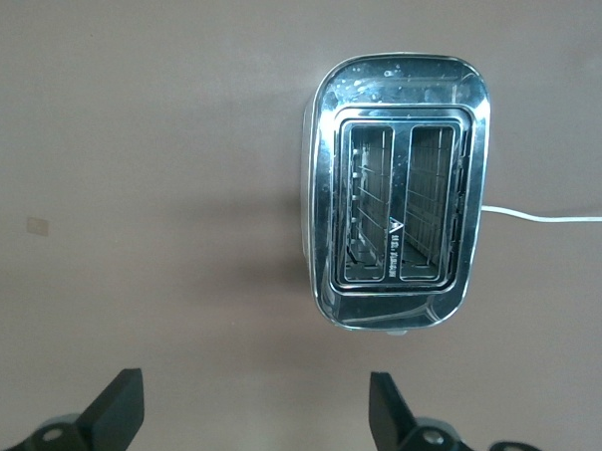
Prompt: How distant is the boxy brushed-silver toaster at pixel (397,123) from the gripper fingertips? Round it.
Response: 25 cm

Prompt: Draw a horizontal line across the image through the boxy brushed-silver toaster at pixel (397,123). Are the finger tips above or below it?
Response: below

